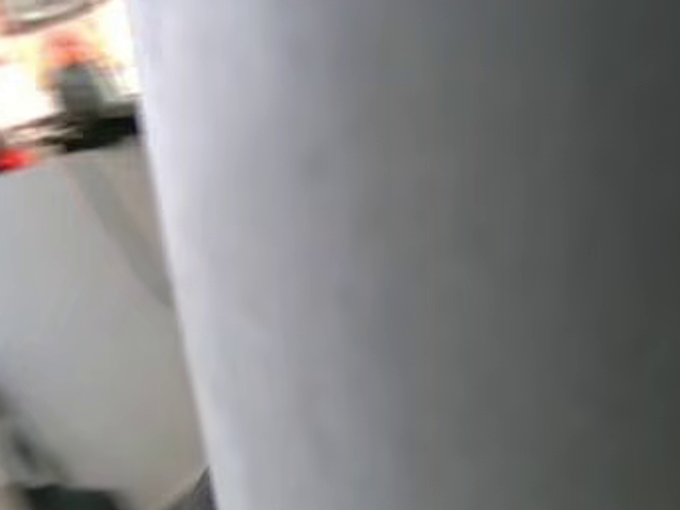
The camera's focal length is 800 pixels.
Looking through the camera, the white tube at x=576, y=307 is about 44 mm away.
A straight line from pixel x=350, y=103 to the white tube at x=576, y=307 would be 17 mm long.
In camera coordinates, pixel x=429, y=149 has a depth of 42 mm.
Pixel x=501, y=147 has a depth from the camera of 41 mm.
